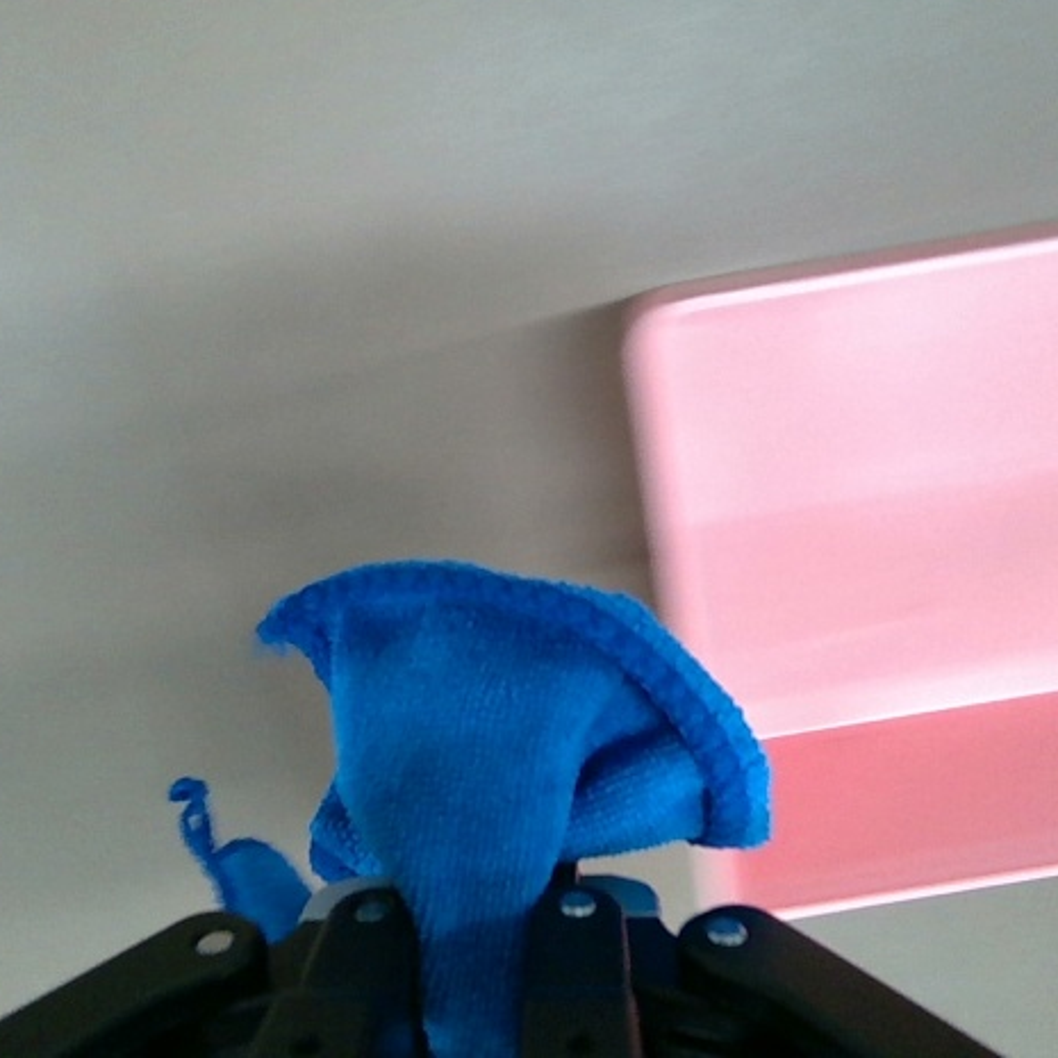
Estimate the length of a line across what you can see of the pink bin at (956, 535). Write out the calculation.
Physical size ≈ 24.9 cm
Opposite edges: (946, 250), (1030, 877)
Size in pixels = √((1030 − 946)² + (877 − 250)²) = 633 px
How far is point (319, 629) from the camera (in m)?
0.15
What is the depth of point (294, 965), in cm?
11.1
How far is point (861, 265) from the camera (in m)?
0.34
